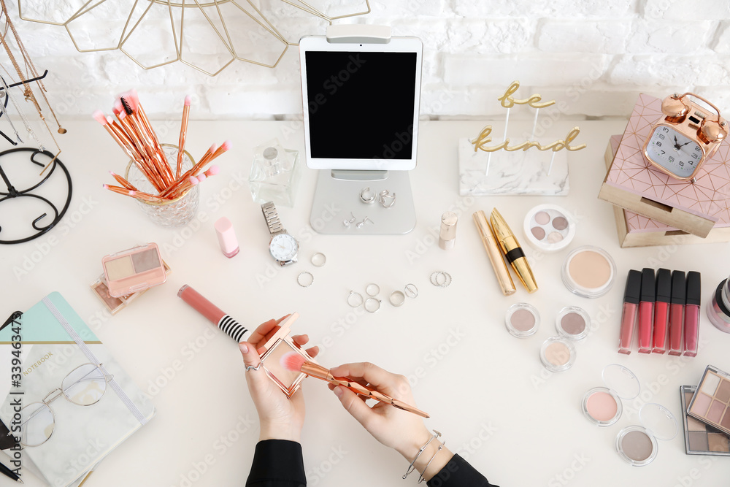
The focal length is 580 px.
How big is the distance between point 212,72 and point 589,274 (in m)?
0.85

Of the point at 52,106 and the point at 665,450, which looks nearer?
the point at 665,450

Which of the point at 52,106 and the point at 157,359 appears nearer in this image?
the point at 157,359

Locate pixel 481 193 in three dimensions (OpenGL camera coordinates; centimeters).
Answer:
(24, 10, -117)

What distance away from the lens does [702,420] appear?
930 millimetres

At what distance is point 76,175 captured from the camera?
1206 millimetres

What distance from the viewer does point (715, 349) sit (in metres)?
1.00

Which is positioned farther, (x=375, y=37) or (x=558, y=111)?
(x=558, y=111)

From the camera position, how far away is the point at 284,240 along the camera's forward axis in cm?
111

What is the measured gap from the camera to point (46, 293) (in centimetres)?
107

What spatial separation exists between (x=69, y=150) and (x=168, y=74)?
0.27m

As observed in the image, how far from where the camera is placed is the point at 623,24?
1081mm

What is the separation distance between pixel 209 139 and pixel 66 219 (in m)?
0.33

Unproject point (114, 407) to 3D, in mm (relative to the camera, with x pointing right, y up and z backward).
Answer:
(-414, -271, -954)

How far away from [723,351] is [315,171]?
826mm

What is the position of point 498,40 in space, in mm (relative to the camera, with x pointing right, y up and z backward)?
(259, 394, -1121)

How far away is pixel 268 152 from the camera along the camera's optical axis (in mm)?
1126

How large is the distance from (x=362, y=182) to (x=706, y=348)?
69 centimetres

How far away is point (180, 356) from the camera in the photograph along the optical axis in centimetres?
101

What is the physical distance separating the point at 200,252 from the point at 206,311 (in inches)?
5.6

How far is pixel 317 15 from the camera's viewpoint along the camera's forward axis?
1035mm
